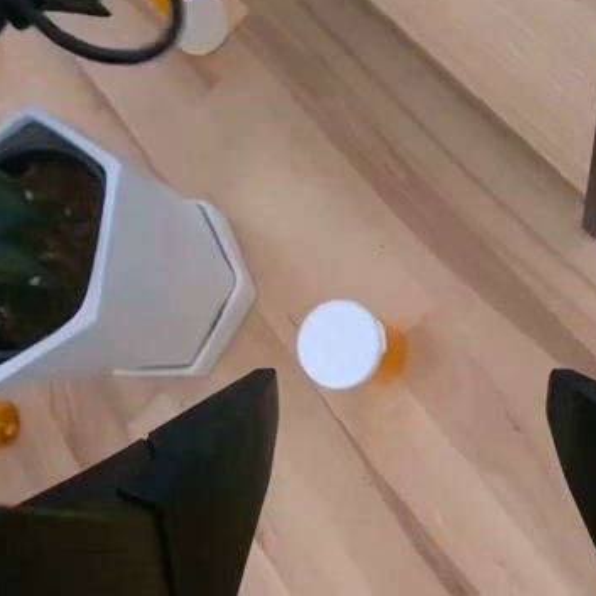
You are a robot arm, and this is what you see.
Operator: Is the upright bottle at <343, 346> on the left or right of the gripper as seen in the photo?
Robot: For the upright bottle at <343, 346>, it's left.
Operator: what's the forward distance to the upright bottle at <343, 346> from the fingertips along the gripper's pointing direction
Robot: 15.5cm more.
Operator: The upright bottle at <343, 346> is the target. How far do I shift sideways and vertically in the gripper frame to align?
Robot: Move the gripper 2.2cm left and 6.6cm down.
